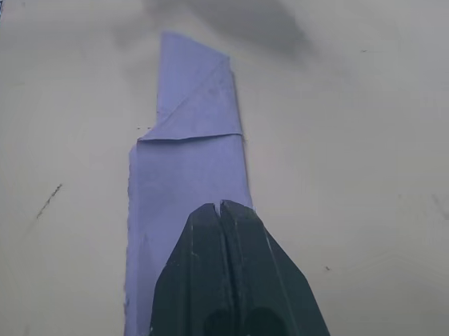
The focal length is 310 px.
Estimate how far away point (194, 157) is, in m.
0.115
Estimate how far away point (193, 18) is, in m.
0.164
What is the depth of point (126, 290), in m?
0.094
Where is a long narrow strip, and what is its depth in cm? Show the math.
Position in the image: (189, 172)
Opposite edges: (128, 196), (251, 199)
Size in the image = sqrt((251 - 128)**2 + (199 - 196)**2) = 123 px
Real size ~ 4.3 cm
Distance from the camera = focal length * real size / size in the image = 310 * 4.3 / 123 = 10.8 cm
